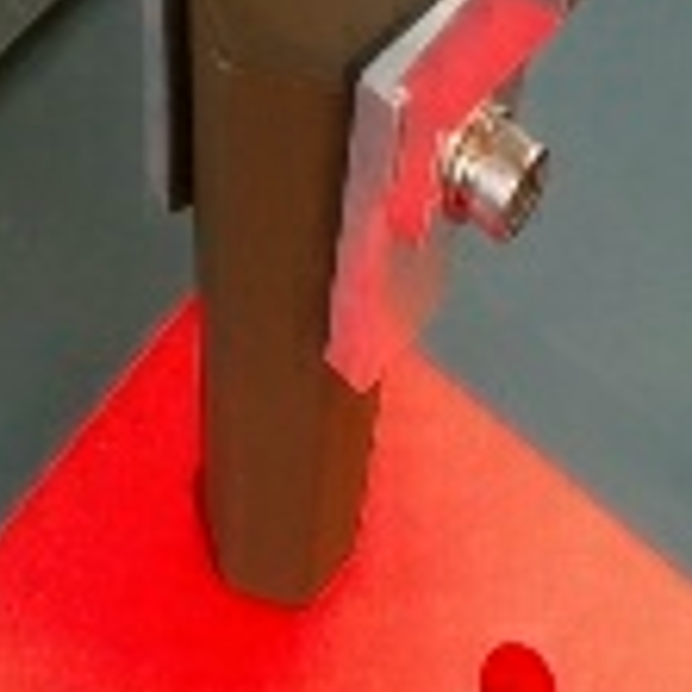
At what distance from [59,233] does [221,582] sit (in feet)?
0.433

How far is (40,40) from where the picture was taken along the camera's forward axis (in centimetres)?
33.1

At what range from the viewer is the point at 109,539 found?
0.198 meters

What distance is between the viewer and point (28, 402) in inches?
10.52

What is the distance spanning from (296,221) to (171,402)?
9.3 cm

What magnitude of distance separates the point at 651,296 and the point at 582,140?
50 millimetres

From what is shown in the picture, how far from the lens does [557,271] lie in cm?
31.1

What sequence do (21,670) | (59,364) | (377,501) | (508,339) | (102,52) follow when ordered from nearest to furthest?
1. (21,670)
2. (377,501)
3. (59,364)
4. (508,339)
5. (102,52)

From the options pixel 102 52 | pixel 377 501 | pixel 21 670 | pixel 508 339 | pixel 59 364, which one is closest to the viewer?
pixel 21 670

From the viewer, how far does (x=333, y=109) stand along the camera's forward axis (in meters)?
0.119

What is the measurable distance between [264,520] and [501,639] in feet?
0.185

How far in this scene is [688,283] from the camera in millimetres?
315

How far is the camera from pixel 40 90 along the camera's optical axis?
0.321 meters

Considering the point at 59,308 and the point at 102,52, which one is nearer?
the point at 59,308

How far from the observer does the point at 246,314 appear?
145 millimetres

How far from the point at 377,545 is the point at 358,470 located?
31mm

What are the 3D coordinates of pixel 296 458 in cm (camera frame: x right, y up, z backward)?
(-0.8, -1.4, -16.1)

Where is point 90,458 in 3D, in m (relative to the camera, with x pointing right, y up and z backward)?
(-0.055, -0.018, -0.206)

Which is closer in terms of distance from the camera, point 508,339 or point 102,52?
point 508,339

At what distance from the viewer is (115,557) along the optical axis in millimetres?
196

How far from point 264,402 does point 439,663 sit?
0.065 metres

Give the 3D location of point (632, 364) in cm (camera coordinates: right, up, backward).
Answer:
(8.3, -0.5, -29.9)
